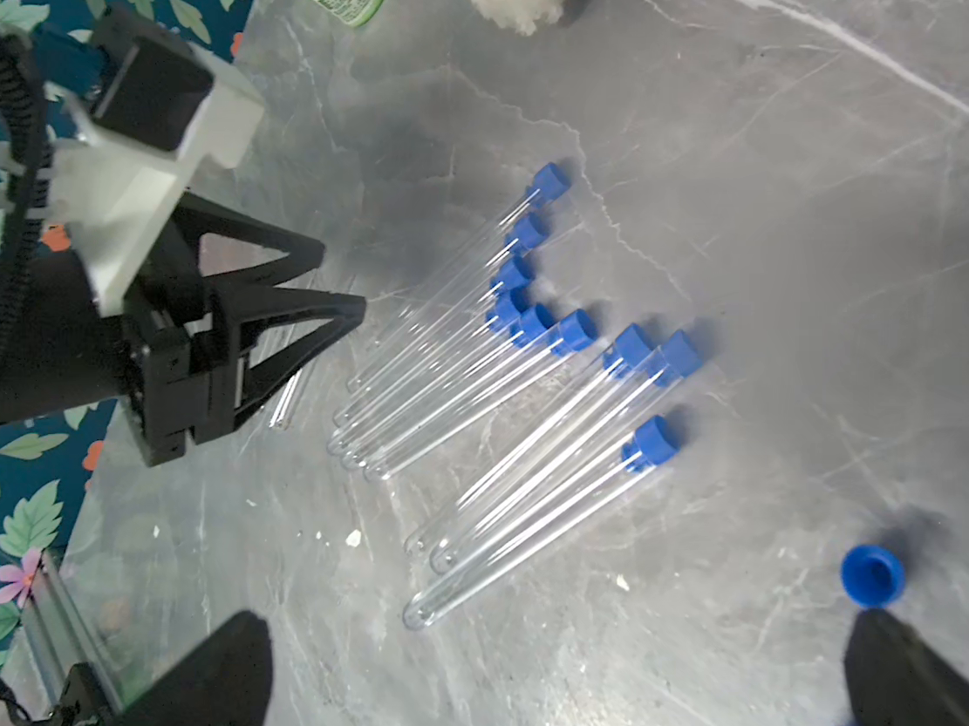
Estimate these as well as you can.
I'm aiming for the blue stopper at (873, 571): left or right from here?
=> From what I can see, right.
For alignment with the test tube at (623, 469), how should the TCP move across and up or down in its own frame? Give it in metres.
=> Move the gripper 0.031 m right and 0.070 m down.
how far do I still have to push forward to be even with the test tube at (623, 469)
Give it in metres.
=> Close to 0.120 m.
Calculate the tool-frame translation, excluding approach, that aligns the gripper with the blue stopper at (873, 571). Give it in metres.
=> Go 0.094 m right and 0.050 m down.
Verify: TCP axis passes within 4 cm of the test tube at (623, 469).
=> no
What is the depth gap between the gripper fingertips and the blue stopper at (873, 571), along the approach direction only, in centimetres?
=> Around 5.8 cm forward.
